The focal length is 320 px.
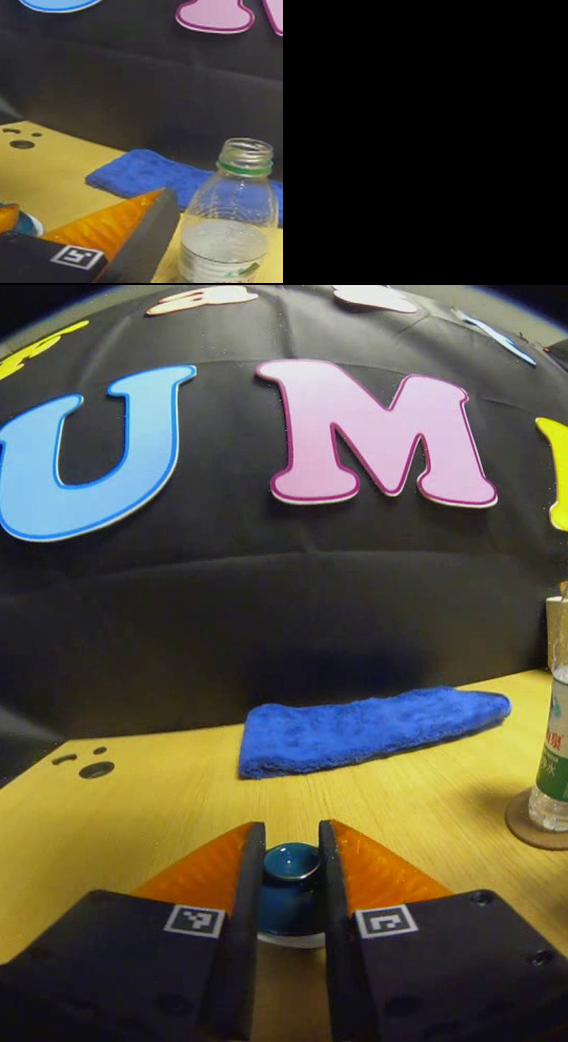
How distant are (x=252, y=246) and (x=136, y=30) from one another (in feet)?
1.718

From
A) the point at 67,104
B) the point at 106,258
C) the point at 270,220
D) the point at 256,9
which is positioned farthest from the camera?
the point at 67,104

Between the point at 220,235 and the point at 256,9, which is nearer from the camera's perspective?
the point at 220,235

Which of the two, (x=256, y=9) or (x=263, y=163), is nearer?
(x=263, y=163)

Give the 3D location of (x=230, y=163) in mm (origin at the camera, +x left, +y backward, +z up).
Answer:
(-69, -241, -20)

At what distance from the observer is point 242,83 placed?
562 mm

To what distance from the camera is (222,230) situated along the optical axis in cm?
23.7

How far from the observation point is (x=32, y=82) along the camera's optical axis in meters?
0.732

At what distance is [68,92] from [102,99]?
3.67 inches

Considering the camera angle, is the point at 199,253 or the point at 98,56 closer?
the point at 199,253

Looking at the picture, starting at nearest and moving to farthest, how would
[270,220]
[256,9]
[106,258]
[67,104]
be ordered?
[106,258] → [270,220] → [256,9] → [67,104]

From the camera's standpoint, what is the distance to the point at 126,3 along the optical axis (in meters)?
0.597

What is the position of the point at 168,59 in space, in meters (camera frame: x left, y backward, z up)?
(-0.050, -0.603, 0.183)

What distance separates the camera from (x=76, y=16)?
2.135ft

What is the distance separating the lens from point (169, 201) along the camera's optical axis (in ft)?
0.483

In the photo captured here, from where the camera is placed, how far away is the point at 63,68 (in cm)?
70.7

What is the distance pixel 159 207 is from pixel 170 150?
21.45 inches

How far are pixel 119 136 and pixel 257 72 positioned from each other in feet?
1.115

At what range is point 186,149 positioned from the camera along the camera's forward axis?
66.3cm

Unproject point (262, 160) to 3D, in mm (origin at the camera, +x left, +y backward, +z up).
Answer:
(-94, -236, -18)

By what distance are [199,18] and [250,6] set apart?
9.9cm

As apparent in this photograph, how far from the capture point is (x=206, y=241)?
0.244 metres

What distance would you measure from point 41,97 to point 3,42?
0.182 m
